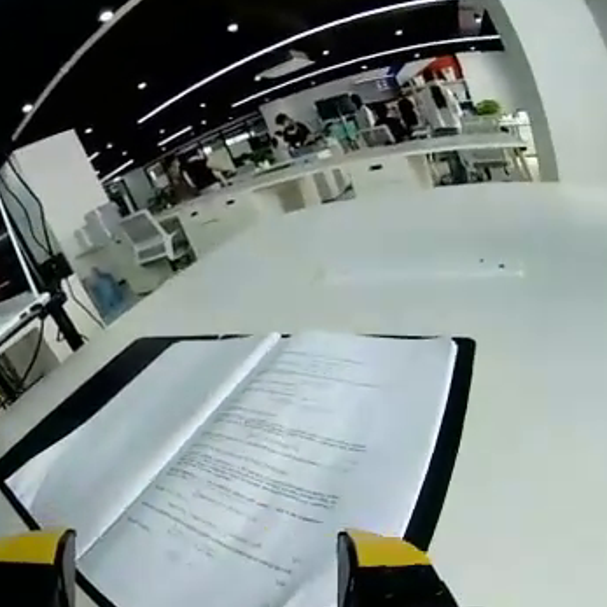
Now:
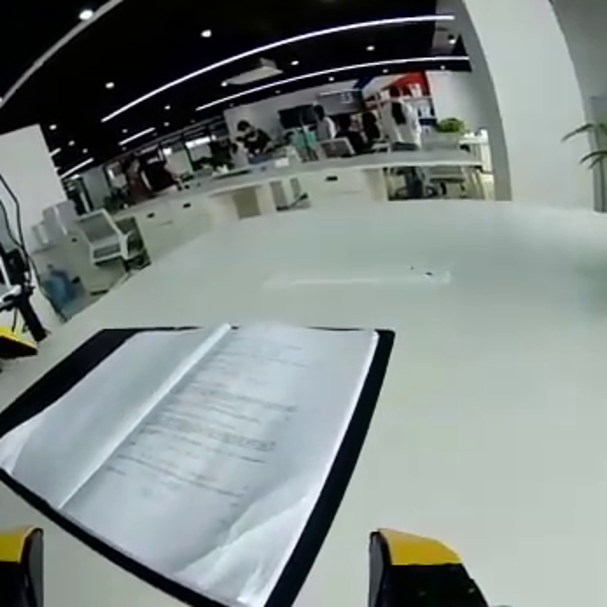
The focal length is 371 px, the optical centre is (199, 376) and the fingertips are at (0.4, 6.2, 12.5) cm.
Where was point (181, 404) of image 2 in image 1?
[220, 439]
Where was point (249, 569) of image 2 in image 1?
out of view
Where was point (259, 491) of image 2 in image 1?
[312, 567]
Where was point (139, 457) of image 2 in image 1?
[167, 508]
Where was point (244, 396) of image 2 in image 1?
[298, 429]
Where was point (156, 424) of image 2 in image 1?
[190, 464]
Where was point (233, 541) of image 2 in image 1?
out of view
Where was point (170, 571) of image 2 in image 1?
out of view
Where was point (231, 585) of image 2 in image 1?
out of view
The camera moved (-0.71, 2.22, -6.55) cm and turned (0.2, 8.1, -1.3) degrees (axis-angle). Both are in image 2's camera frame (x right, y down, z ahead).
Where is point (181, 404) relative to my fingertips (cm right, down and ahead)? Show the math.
Same point in image 1: (220, 439)
Lens distortion: small
With the camera's turn undone = (220, 439) rotated by (-0.2, -8.1, 1.3) degrees = (166, 440)
Disparity in y = 440 - 404 = 36 px
Pixels from centre = 440 - 376 = 64 px
Depth = (focal length × move down - pixels from centre × move ahead) / disparity = (371 × 2.22 - 64 × (-6.55)) / 36 = (823.62 - (-419.2)) / 36 = 1242.82 / 36 = 34.5 cm
Right of the camera = (x - centre x) × depth / focal length = (181 - 199) × 34.5 / 371 = -1.7 cm
Down from the camera = (y - centre y) × depth / focal length = (404 - 376) × 34.5 / 371 = 2.6 cm
Offset = (right, down, depth) - fingertips = (-1.7, 2.6, 34.5) - (0.4, 6.2, 12.5) = (-2.1, -3.6, 22.0) cm
Between the fingers? no
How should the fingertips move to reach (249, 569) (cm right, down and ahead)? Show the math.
Same point in image 1: out of view, so can't triangulate
Depth ≈ 18.9 cm
Right of the camera ≈ 2.8 cm
Down from the camera ≈ 11.0 cm
Offset = (right, down, depth) - fingertips = (2.8, 11.0, 18.9) - (0.4, 6.2, 12.5) = (2.4, 4.8, 6.4) cm
Between the fingers? no
